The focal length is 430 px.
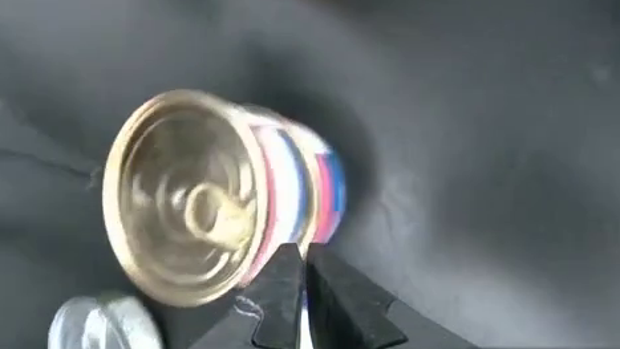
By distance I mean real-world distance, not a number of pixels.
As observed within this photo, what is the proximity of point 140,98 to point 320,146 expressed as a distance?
6.18 inches

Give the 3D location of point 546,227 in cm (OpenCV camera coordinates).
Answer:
(9.9, 2.3, 19.1)

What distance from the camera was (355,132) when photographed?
0.228 metres

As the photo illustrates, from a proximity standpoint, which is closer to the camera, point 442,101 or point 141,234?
point 141,234

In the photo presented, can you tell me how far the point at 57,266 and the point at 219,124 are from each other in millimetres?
268

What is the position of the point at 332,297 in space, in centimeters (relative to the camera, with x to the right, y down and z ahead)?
(0.4, 2.2, 7.7)

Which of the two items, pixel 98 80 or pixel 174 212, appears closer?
pixel 174 212

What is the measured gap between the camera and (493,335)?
199mm

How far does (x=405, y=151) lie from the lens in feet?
0.710

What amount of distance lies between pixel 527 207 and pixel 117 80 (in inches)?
10.66

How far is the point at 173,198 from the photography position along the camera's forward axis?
6.82 inches

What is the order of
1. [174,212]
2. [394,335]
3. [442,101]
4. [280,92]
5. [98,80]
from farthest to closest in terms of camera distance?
[98,80], [280,92], [442,101], [174,212], [394,335]

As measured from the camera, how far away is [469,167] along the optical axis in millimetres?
204

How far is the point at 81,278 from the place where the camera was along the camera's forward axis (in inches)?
12.79

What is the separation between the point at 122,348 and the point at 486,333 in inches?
8.29

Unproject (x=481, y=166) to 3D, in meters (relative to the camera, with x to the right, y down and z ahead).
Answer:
(0.076, -0.003, 0.202)

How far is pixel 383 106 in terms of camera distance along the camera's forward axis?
22.1 centimetres

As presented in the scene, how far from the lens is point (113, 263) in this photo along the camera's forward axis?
12.14 inches

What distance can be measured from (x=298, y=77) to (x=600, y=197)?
150 mm

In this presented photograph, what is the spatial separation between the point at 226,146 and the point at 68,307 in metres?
0.211

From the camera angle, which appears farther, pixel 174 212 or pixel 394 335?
pixel 174 212

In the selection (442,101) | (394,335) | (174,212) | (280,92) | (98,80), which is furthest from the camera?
(98,80)

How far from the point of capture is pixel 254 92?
0.254 meters
